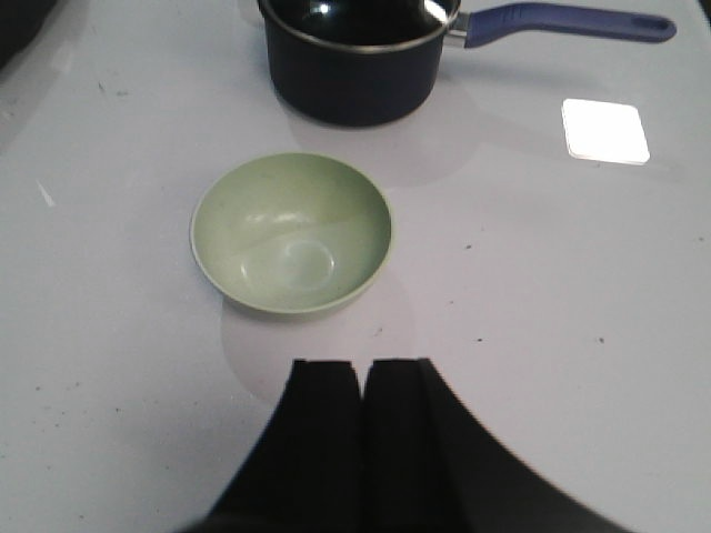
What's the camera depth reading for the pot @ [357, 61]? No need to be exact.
433 mm
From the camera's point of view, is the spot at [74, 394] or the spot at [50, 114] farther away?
the spot at [50, 114]
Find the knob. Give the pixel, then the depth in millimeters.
not found
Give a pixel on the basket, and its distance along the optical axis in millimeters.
not visible
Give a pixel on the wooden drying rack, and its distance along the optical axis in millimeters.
no wooden drying rack in view
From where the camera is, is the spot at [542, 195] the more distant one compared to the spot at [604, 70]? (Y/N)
N
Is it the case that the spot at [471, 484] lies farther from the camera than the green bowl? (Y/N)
N
